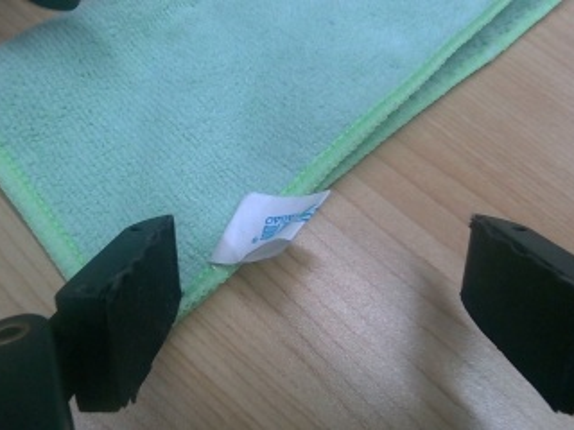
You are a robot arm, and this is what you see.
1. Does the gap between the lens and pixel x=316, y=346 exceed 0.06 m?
Yes.
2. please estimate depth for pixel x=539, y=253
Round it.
About 7 cm from the camera.
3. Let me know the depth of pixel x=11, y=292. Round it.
11 cm or so.
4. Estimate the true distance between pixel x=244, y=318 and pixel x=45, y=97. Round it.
10 cm or so.
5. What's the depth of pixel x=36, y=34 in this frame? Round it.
Somewhere near 15 cm.
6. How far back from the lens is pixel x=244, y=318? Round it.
11 cm or so.
